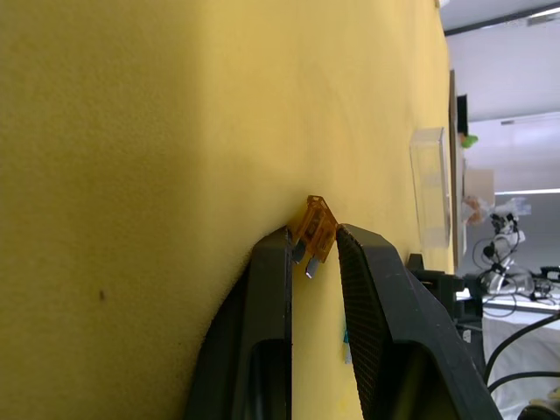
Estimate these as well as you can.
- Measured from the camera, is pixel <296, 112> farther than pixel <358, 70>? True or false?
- False.
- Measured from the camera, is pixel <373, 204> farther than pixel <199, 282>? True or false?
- True.
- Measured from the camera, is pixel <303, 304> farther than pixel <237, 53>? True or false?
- True.
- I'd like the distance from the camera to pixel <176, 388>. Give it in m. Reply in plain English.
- It's roughly 0.062 meters from the lens.
